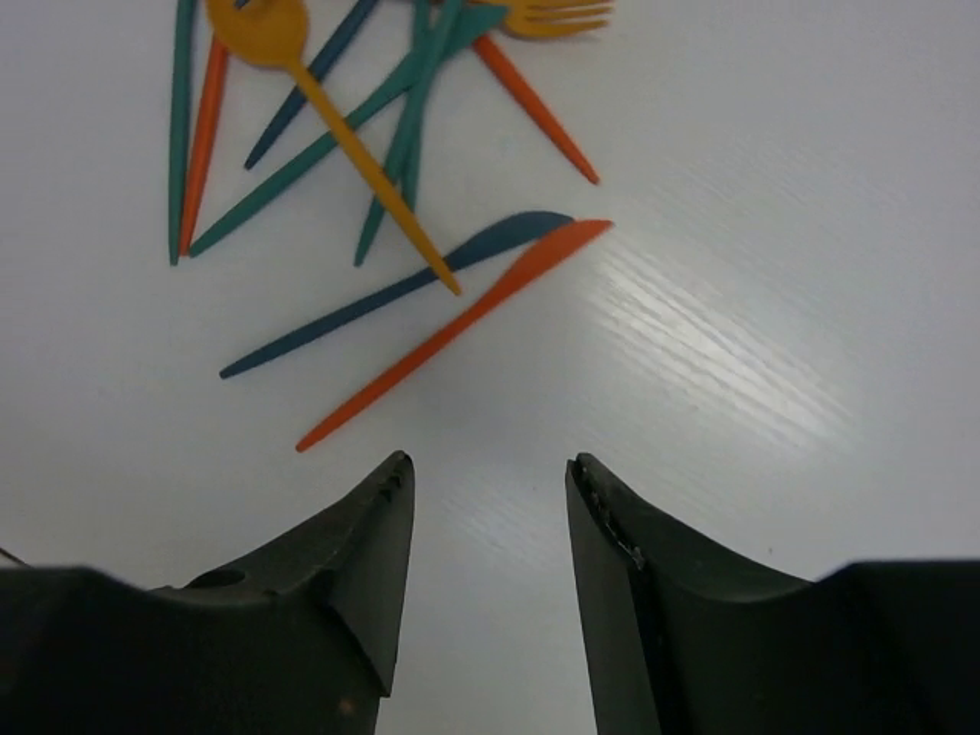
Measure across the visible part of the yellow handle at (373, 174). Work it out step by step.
Real span ≈ 12.7 cm
Opposite edges: (293, 64), (459, 293)
Span in pixels = √((459 − 293)² + (293 − 64)²) = 283 px
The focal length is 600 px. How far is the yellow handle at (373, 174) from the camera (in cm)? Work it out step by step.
Distance from the camera = focal length × real span ÷ span in pixels = 600 × 12.7 ÷ 283 = 26.9 cm
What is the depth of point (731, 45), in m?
0.257
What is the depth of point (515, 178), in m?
0.275
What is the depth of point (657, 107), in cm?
26.4
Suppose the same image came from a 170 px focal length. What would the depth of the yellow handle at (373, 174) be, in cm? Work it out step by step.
Distance from the camera = focal length × real span ÷ span in pixels = 170 × 12.7 ÷ 283 = 7.6 cm
